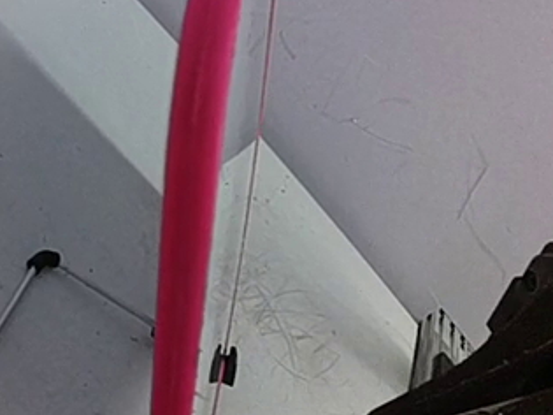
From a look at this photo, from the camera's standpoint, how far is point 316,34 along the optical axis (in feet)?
2.71

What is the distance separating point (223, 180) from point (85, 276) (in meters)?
0.28

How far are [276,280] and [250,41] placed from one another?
393 mm

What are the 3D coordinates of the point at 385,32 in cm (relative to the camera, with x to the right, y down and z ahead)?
(15.6, -23.8, 79.9)

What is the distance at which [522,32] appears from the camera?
748 mm

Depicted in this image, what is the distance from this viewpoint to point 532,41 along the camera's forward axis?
74.6 cm

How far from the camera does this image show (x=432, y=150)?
0.82m

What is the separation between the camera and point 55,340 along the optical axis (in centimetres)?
35.6

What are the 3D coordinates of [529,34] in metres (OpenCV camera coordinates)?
(0.351, -0.224, 0.745)

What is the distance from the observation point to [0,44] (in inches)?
19.98

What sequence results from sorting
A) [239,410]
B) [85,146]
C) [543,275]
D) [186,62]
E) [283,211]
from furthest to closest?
[283,211] → [85,146] → [239,410] → [543,275] → [186,62]

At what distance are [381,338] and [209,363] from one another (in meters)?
0.34

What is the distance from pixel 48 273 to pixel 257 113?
1.756 ft

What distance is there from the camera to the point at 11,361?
12.60 inches

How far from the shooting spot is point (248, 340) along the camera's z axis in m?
0.52

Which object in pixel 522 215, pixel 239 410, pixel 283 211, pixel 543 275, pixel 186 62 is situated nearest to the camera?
pixel 186 62

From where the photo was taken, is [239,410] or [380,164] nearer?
[239,410]

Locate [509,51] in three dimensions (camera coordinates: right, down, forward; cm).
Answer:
(32.4, -20.2, 75.8)

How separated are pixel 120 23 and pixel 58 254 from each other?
1.435 feet

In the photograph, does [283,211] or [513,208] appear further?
[513,208]

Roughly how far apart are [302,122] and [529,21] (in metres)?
0.35

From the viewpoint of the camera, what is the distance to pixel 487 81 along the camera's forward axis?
2.554 feet
